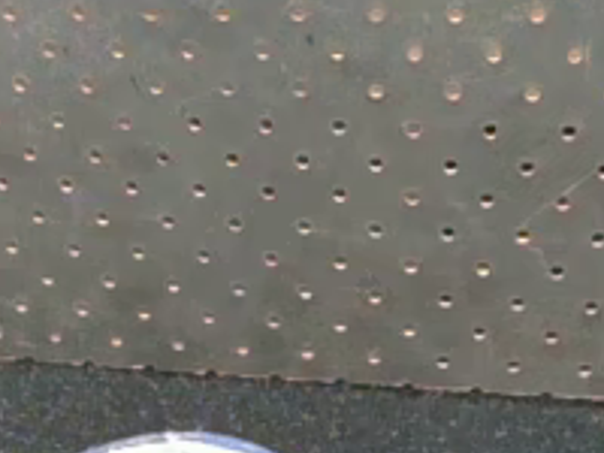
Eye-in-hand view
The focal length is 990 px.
Prompt: What's the range from the camera to the surface at 300,234 (cm)? Leave out the unit.
Response: 36.2

Prompt: What depth would a depth sensor at the camera report for the surface at 209,188 (cm)? Leave out the unit.
Response: 36.1

Prompt: Depth estimate for the surface at 514,110, please. Measure in cm. Leave out the unit.
Response: 33.0

Prompt: How far does the camera sit from the surface at 273,400 (cm)? Leave out the unit.
Response: 37.8

Prompt: From the camera, how far is the surface at 409,273 (cm)? Leave out the unit.
Response: 36.0

Prompt: Give me the depth of the surface at 107,158. Measure in cm. Leave out the unit.
Response: 36.4

Prompt: Range to the surface at 31,185 (cm)? Leave out the unit.
Response: 37.4

